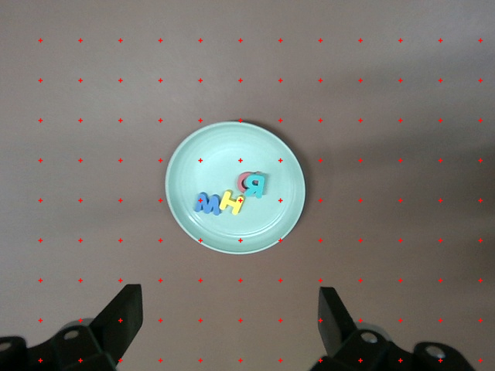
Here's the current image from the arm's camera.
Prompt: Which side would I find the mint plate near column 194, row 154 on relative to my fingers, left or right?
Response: left

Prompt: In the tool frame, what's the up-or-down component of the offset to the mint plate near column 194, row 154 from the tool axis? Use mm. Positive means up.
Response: 87

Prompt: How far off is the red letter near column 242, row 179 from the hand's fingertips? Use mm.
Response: 281

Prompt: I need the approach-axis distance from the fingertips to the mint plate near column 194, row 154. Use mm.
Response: 275

